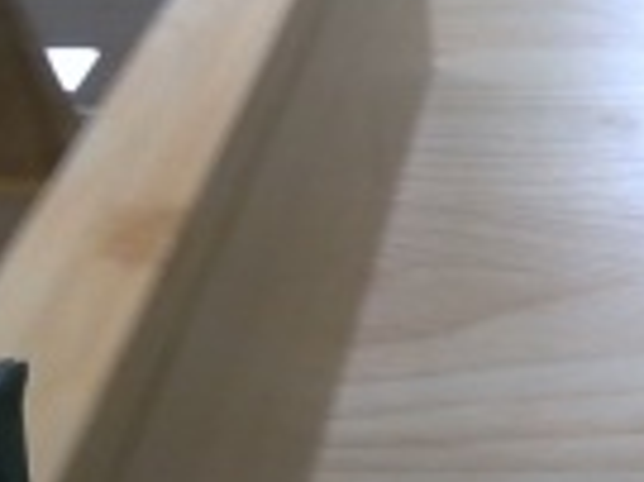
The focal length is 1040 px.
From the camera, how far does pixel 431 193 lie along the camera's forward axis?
0.280 meters

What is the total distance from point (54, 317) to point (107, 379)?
1.4cm

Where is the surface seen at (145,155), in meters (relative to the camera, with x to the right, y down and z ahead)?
(-0.027, -0.013, 0.163)

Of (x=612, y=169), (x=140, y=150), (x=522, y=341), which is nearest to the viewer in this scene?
(x=140, y=150)

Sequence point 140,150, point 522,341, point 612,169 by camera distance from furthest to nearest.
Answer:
point 612,169, point 522,341, point 140,150

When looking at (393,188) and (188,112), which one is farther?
(393,188)

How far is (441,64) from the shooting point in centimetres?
32.3

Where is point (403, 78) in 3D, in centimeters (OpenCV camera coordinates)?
(2.2, -4.2, 28.1)

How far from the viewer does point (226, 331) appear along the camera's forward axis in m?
0.170

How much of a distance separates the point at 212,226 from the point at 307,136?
0.167 feet

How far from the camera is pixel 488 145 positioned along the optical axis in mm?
291

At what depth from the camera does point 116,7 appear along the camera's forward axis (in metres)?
0.235

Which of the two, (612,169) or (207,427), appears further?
(612,169)

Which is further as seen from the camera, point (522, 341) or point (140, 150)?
point (522, 341)

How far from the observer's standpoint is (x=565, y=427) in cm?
21.8

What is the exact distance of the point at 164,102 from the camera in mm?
172

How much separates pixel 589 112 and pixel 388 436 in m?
0.122

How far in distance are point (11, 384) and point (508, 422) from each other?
15.2 centimetres

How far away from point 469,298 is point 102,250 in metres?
0.123

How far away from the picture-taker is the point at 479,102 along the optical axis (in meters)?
0.306

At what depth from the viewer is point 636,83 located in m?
0.301

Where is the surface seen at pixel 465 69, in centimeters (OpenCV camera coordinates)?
(4.3, -5.1, 31.9)

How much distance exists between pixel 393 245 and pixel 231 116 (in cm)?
10.8
